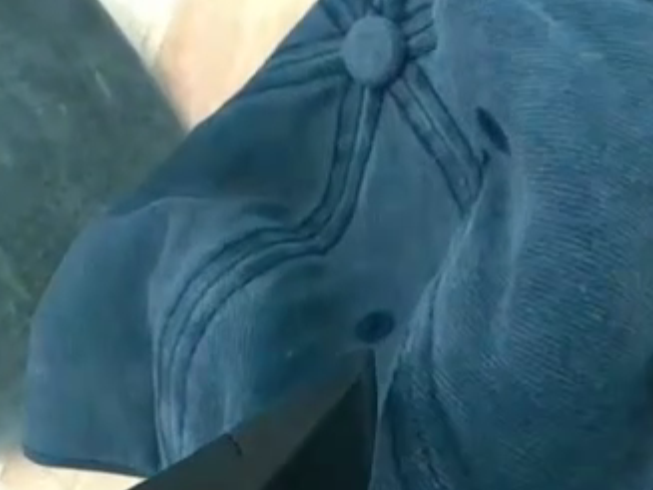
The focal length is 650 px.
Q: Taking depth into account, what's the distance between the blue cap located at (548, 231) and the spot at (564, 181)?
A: 0.8 centimeters.
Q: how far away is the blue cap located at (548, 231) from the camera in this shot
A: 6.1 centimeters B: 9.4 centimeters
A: B
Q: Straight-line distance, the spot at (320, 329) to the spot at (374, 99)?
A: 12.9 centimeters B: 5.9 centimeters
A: B
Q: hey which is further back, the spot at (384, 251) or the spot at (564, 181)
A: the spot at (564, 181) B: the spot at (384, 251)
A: B
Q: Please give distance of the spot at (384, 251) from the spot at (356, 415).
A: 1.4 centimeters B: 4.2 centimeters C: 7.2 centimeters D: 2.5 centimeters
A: C
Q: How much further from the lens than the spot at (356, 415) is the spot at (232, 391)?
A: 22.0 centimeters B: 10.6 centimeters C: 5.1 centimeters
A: C
